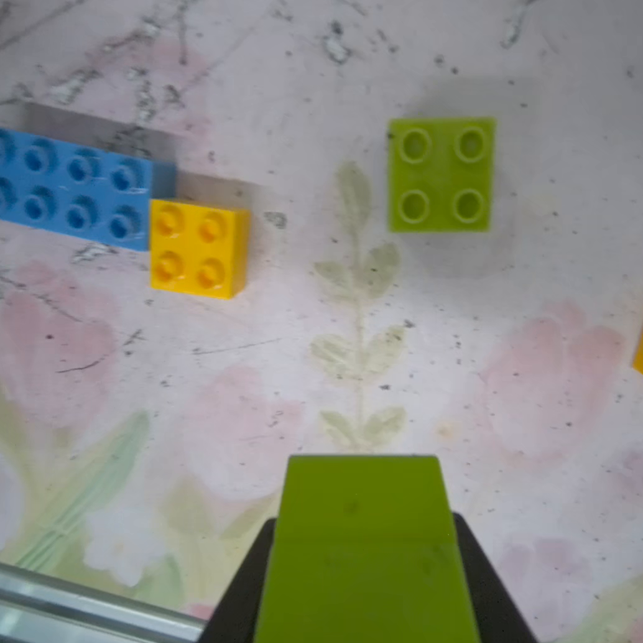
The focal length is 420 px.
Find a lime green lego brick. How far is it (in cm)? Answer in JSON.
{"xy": [444, 149], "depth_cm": 12.2}
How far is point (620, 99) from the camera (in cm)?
15.2
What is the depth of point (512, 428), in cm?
18.4
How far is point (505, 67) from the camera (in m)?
0.15
